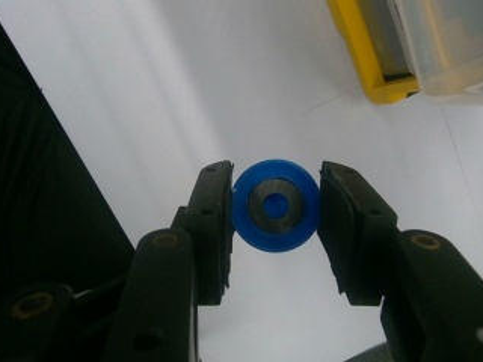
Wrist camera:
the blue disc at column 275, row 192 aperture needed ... 2.4 cm
